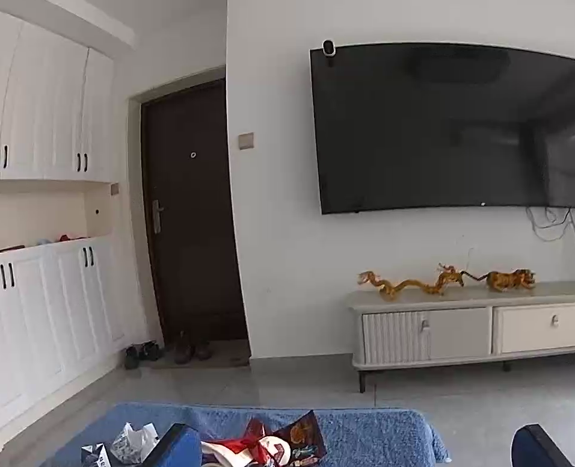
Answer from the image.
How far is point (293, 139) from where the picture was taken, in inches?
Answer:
Roughly 74.4 in.
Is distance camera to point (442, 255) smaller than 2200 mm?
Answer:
Yep.
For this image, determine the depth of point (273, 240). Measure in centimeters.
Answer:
Roughly 191.5 cm.
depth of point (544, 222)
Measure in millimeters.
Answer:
Roughly 1588 mm.
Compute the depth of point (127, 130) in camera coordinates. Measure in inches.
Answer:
Roughly 103.8 in.
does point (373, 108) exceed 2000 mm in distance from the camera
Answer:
Nope.
